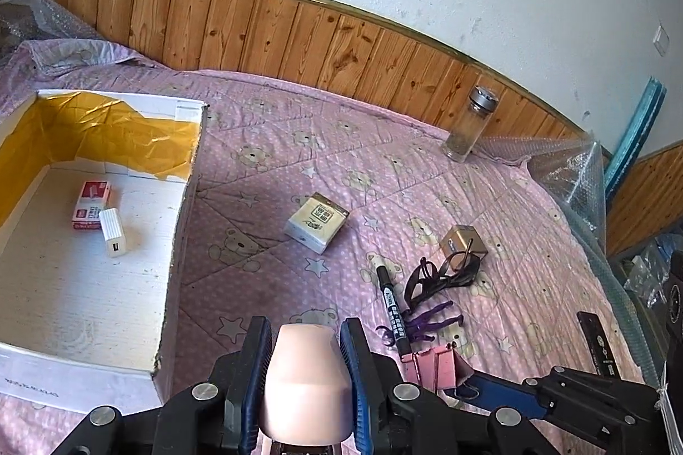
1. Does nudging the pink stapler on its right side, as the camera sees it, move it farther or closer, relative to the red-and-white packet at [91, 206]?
closer
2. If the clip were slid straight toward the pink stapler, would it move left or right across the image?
left
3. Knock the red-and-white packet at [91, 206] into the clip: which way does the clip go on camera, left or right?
right
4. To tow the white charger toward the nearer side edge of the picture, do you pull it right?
no
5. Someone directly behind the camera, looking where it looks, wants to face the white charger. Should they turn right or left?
left
